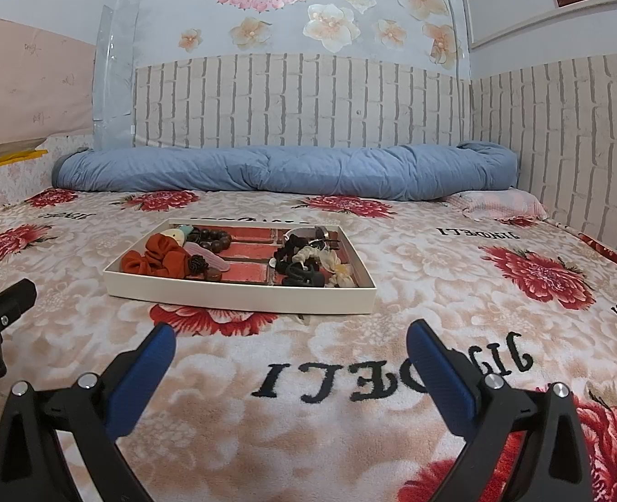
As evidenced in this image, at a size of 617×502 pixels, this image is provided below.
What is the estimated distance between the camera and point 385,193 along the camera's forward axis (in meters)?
0.913

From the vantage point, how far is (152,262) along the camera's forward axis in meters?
0.321

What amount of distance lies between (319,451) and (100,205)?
898 mm

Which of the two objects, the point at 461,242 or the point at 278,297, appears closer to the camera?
the point at 278,297

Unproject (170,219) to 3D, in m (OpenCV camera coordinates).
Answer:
(-0.261, -0.057, 0.486)

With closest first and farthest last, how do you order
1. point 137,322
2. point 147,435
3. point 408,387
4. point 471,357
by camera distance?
point 147,435 < point 408,387 < point 471,357 < point 137,322

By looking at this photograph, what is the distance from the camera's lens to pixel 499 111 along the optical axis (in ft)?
3.186

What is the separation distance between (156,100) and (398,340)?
1.496m

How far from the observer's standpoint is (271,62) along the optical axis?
3.650 ft

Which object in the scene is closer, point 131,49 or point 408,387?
point 408,387

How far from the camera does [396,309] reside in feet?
1.028

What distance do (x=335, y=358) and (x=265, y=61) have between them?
4.385 ft

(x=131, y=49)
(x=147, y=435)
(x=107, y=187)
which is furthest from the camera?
(x=131, y=49)

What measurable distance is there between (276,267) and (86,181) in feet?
3.323

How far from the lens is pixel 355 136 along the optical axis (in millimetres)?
1268

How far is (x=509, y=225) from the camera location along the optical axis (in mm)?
726

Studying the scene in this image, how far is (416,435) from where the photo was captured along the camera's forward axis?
15.6 cm

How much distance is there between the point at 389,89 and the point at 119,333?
4.657ft

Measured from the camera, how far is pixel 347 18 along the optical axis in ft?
3.382

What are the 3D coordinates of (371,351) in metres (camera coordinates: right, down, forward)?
(0.061, 0.095, 0.253)

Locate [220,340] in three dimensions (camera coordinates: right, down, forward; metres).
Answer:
(-0.084, 0.087, 0.255)

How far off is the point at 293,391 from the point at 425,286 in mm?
246

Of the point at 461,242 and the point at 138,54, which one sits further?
the point at 138,54
